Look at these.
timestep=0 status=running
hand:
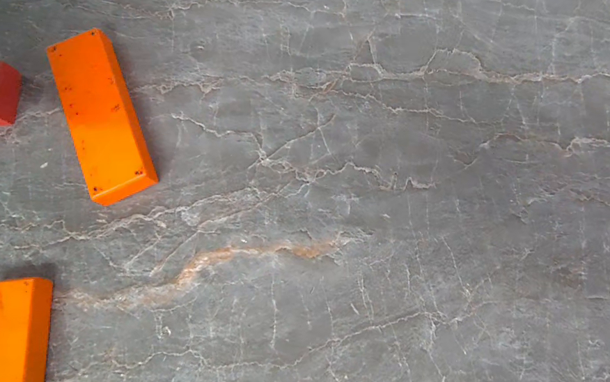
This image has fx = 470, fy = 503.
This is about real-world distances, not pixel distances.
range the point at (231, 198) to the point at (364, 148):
3 inches
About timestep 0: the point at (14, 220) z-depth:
11 inches
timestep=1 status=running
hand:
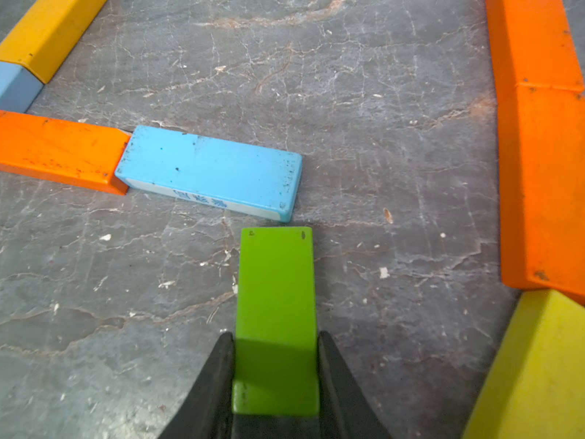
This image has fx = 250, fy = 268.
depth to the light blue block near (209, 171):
4 inches
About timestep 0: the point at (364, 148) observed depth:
10 inches
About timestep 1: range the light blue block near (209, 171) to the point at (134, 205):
2 inches
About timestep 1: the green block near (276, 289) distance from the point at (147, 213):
3 inches
